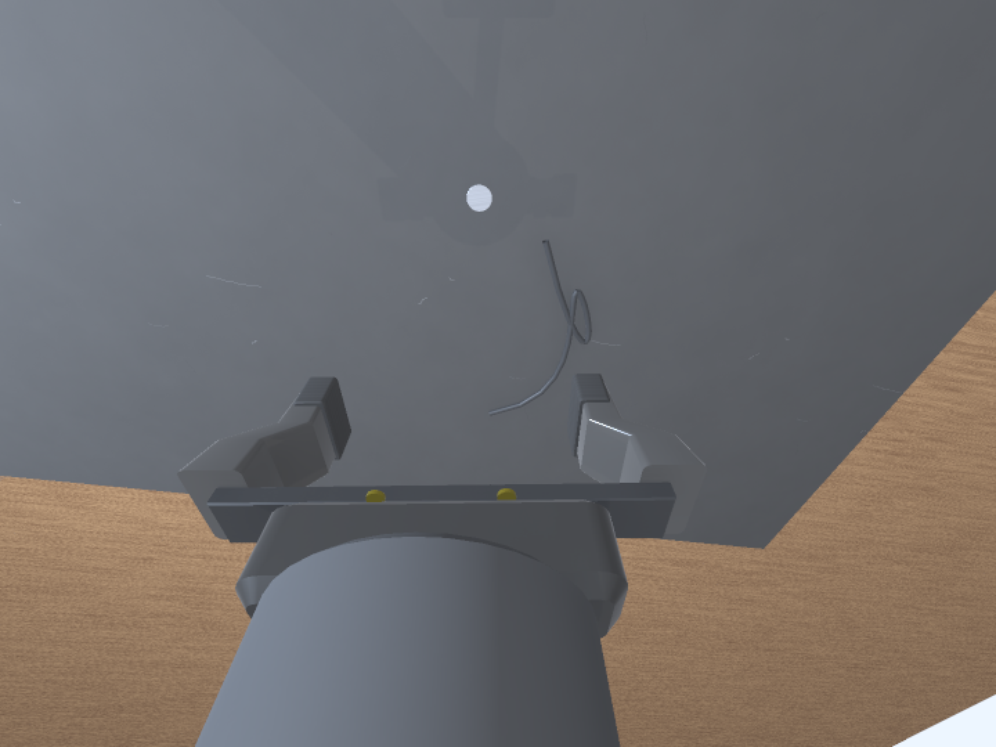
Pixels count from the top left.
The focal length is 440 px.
Is the surface at x=883, y=148 on the gripper's right or left side?
Right.

Figure out whether the surface at x=277, y=251 lies left or right of the hand.
Left.

Tell me whether the surface at x=334, y=231 sits left of the fingers. (yes/no)
Yes.

The coin within 160 mm of the fingers' ends? (yes/no)
No.

